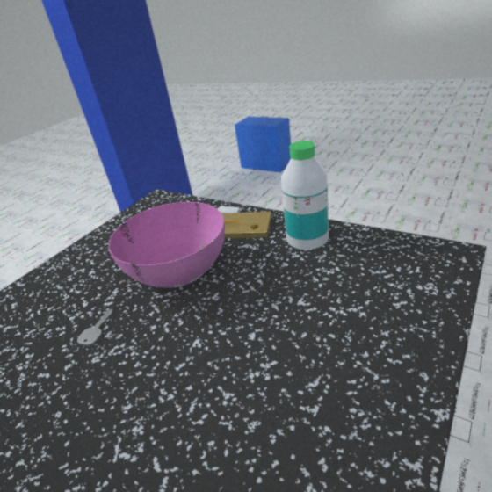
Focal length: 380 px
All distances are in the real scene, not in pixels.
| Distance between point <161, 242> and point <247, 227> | 5.0 inches |
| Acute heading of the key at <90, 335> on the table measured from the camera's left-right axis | 72 degrees |
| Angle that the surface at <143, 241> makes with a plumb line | 31 degrees |
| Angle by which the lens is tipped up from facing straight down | 56 degrees |
